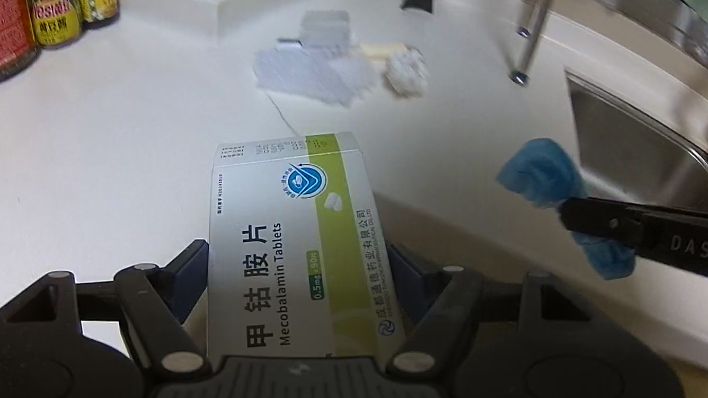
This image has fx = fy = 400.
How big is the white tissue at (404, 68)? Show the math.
Physical size ≈ 4.9 cm
Edges: (398, 52), (415, 95)
Size in pixels = sqrt((415 - 398)^2 + (95 - 52)^2) = 46 px
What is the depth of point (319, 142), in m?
0.177
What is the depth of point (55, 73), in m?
0.386
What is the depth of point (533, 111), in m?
0.418
